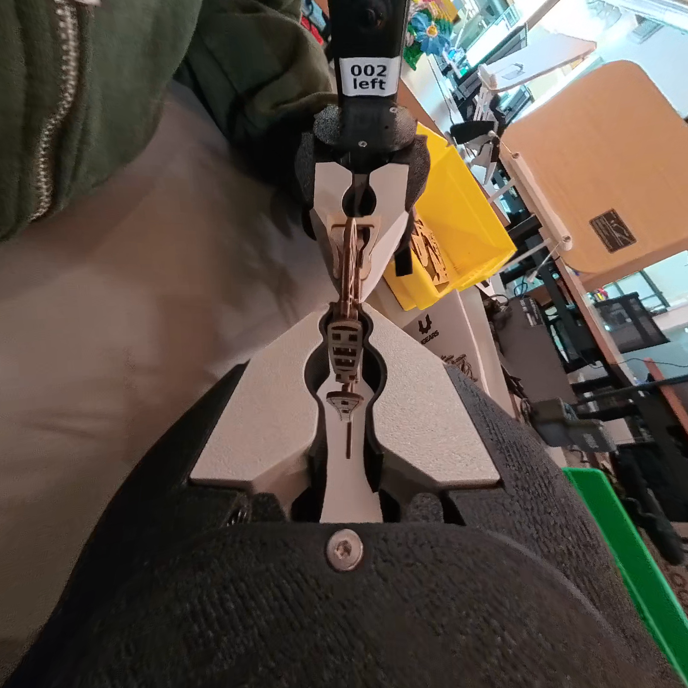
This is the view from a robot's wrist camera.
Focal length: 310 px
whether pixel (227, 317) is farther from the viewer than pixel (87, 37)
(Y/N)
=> Y
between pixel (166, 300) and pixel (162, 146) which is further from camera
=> As for pixel (166, 300) and pixel (162, 146), the farther away is pixel (162, 146).
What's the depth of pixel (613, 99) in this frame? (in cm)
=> Pixel (613, 99) appears at a camera distance of 52.4 cm.
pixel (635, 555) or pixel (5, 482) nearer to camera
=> Weighing pixel (635, 555) against pixel (5, 482) for camera distance, the nearer is pixel (5, 482).
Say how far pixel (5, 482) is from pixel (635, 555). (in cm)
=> A string stretched from pixel (5, 482) to pixel (635, 555) would measure 44.8 cm.
